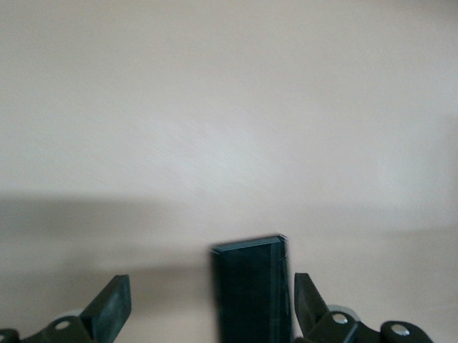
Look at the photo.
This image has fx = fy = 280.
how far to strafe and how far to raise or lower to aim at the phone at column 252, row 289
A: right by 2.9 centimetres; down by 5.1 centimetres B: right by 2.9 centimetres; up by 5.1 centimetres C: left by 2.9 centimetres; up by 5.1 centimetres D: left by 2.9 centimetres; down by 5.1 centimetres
A
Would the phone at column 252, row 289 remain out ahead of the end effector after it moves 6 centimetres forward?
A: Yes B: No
A
